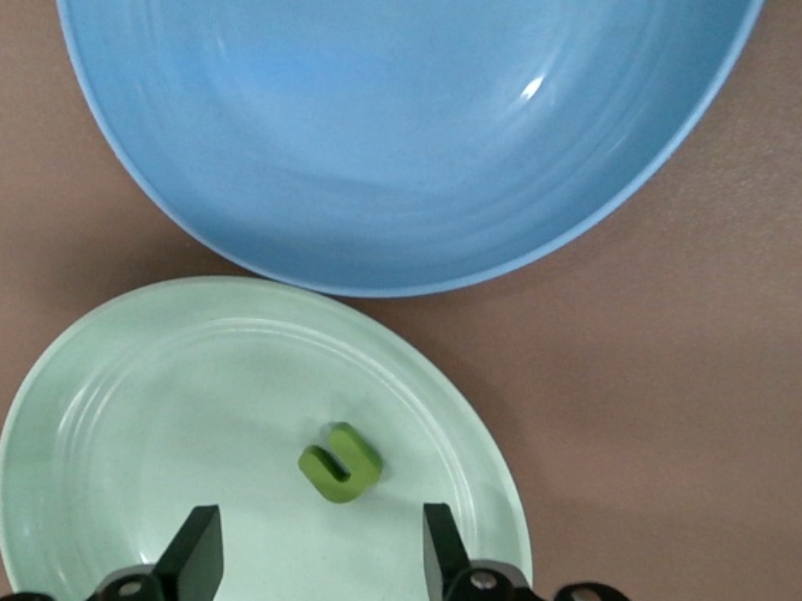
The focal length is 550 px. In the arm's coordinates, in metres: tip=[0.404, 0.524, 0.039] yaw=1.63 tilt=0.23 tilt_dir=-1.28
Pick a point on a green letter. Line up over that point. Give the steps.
Green letter: pixel (356, 470)
Where the gripper would land: (347, 477)
Error right in the image ≈ 0.003 m
Error up in the image ≈ 0.003 m
Image right, in the arm's axes = (cos(yaw), sin(yaw)) = (cos(1.63), sin(1.63)) = (-0.059, 0.998)
Image up, in the arm's axes = (-sin(yaw), cos(yaw)) = (-0.998, -0.059)
Move = error right * image right + error up * image up = 0.003 * (-0.059, 0.998) + 0.003 * (-0.998, -0.059) = (-0.003, 0.003) m
New position = tip + move = (0.404, 0.524) + (-0.003, 0.003) = (0.401, 0.527) m
Length of the move = sqrt((-0.003)^2 + 0.003^2) = 0.004 m
Lined up before the move (within 0.02 m)? 0.004 < 0.02, so yes
